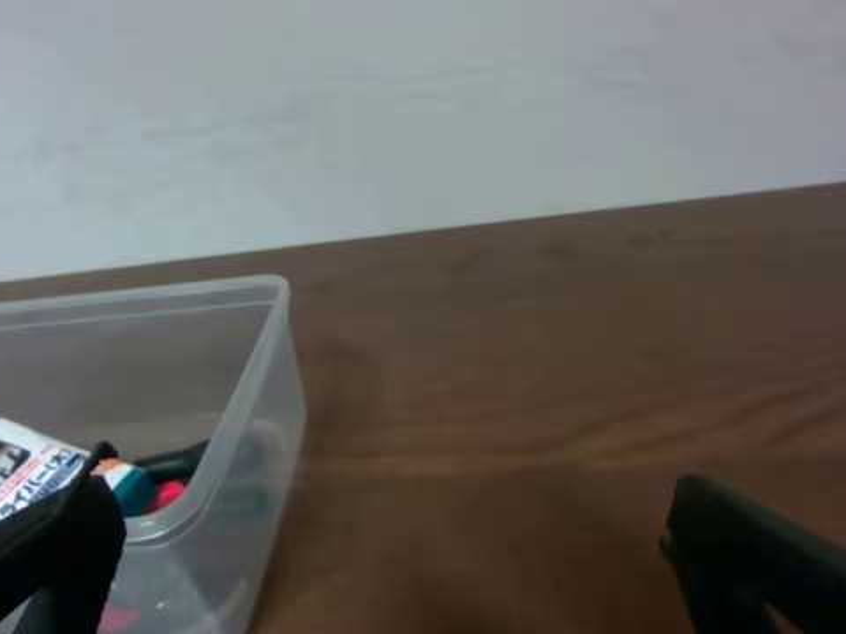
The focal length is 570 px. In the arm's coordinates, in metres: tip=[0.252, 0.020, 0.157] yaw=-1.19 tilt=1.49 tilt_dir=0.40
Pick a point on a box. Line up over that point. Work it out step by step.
Box: at (145, 368)
Where the gripper would land: below the picture
Error right in the picture: about -0.188 m
Error up in the picture: about 0.246 m
Picture right, in the arm's axes = (cos(yaw), sin(yaw)) = (cos(-1.19), sin(-1.19)) = (0.372, -0.928)
Picture up, in the arm's axes = (-sin(yaw), cos(yaw)) = (0.928, 0.372)
Move = error right * picture right + error up * picture up = -0.188 * (0.372, -0.928) + 0.246 * (0.928, 0.372) = (0.158, 0.266) m
Target = tip + move = (0.252, 0.020) + (0.158, 0.266) = (0.410, 0.286) m
Distance to move = sqrt(0.158^2 + 0.266^2) = 0.309 m
Lined up to begin with (within 0.02 m)? 0.309 >= 0.02, so no
